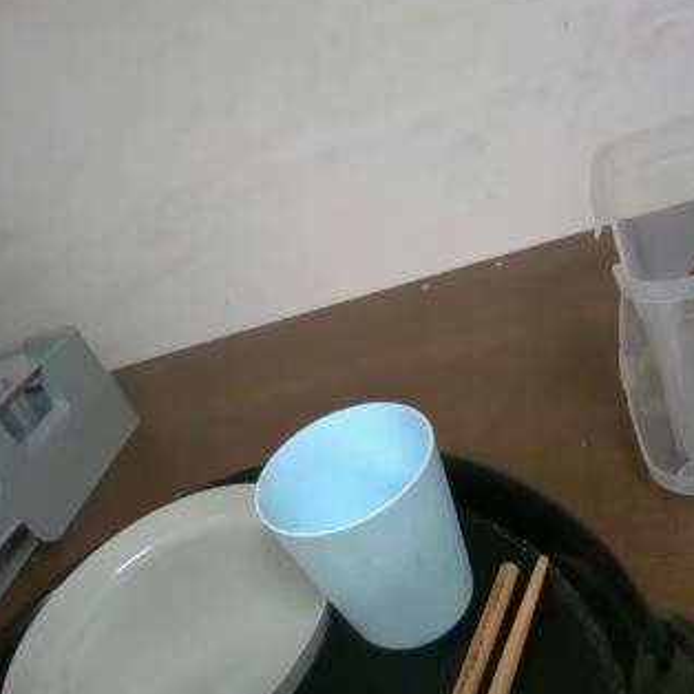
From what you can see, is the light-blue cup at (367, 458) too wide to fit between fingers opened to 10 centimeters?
no
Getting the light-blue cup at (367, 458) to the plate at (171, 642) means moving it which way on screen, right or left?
left
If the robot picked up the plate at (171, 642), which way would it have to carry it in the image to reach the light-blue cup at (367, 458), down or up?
up
